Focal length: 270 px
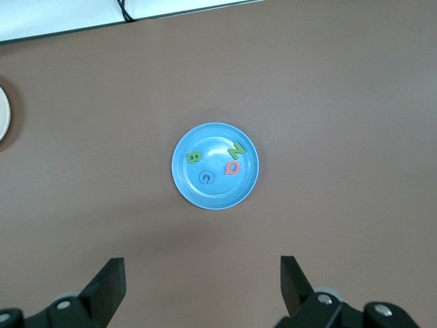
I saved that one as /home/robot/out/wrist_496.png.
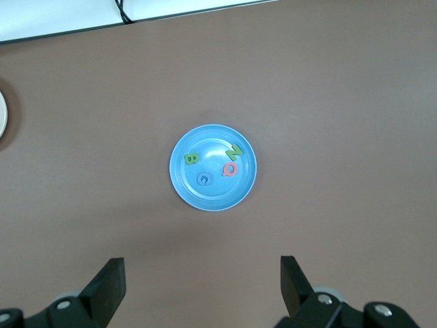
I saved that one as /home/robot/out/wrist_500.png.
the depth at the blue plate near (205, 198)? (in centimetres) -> Along the camera's viewing axis, the blue plate near (205, 198) is 61.5 centimetres out.
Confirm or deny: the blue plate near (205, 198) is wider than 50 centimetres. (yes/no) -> no
